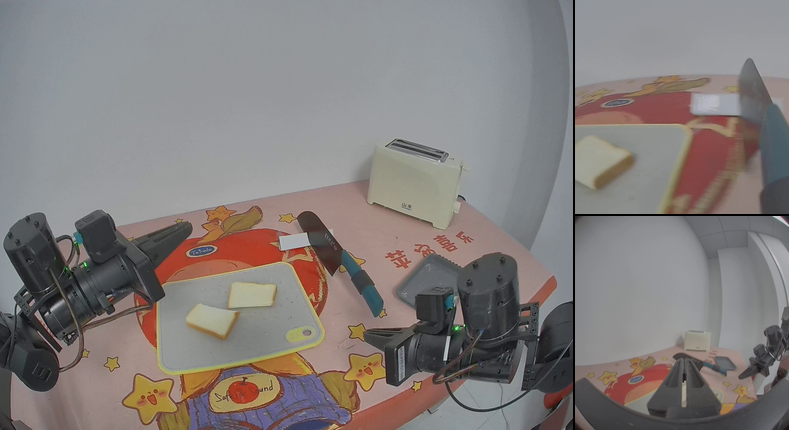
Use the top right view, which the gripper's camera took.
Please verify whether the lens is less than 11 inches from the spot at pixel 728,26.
no
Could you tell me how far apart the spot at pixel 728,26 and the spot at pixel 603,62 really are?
14.2 inches
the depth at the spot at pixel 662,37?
17.1 inches
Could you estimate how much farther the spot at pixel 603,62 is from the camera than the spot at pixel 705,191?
15.3 inches
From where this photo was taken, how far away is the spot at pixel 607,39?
18.5 inches
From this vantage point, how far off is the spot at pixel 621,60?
19.1 inches
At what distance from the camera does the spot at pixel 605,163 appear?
5.6 inches
